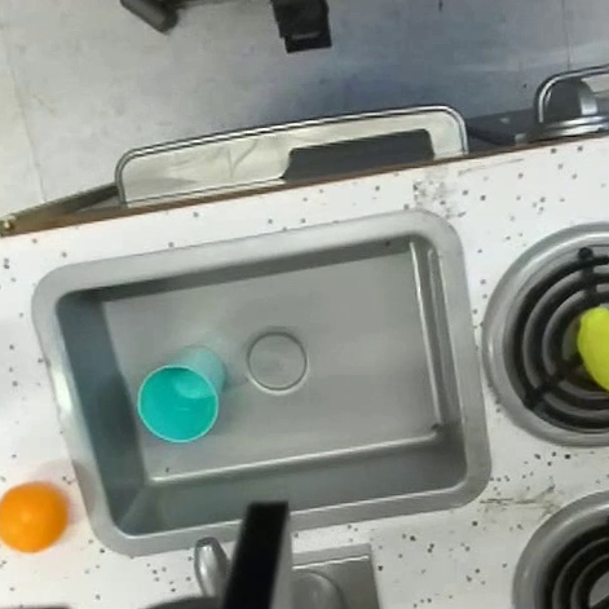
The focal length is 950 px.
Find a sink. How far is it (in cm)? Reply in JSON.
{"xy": [369, 367], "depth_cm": 63.1}
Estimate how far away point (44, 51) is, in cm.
102.4
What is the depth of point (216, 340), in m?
0.628
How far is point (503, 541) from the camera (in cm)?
59.6
